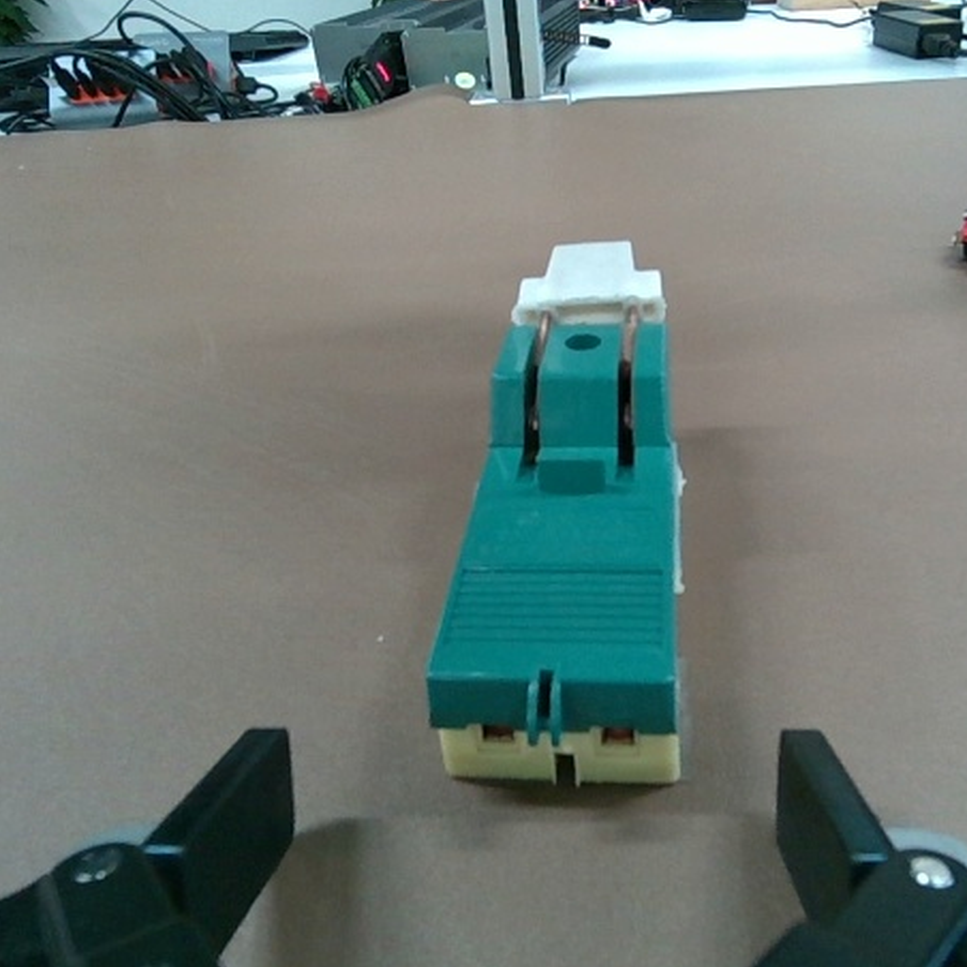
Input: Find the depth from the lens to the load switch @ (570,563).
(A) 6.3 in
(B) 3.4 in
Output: A
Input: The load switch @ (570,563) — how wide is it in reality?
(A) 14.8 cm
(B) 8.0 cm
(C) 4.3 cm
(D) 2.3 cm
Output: C
